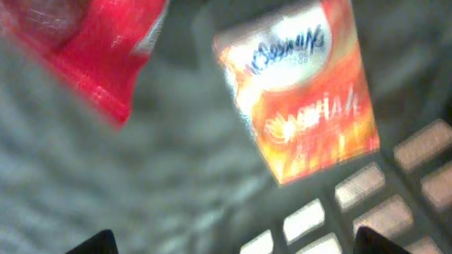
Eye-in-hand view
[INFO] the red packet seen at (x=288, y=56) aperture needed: 2 in
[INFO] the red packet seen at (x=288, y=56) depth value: 4 in
